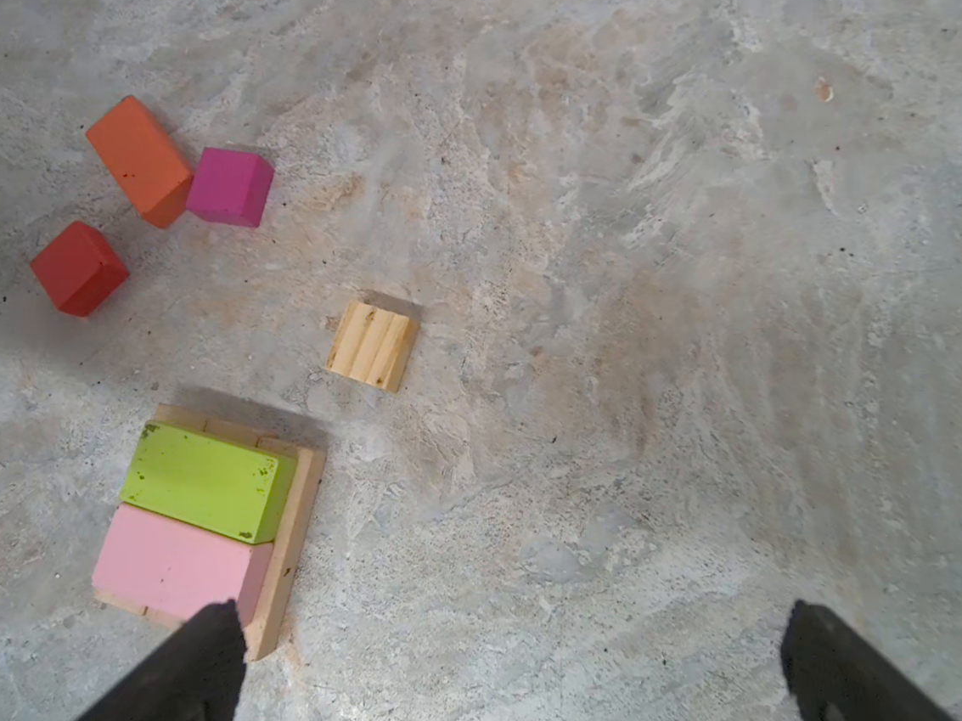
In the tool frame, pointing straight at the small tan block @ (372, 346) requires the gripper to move down.
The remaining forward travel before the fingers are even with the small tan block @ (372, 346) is 148 mm.
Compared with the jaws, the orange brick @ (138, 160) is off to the left.
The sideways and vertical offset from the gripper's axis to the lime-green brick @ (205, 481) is 114 mm to the left and 65 mm down.
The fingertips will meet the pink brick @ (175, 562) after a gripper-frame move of 122 mm to the left, 85 mm down and 91 mm forward.
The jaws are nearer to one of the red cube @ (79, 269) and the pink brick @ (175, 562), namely the pink brick.
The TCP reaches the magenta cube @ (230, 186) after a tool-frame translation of 127 mm to the left, 17 mm up and 203 mm forward.
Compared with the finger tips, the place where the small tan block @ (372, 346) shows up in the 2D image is higher.
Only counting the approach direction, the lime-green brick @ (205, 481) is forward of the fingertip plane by 108 mm.
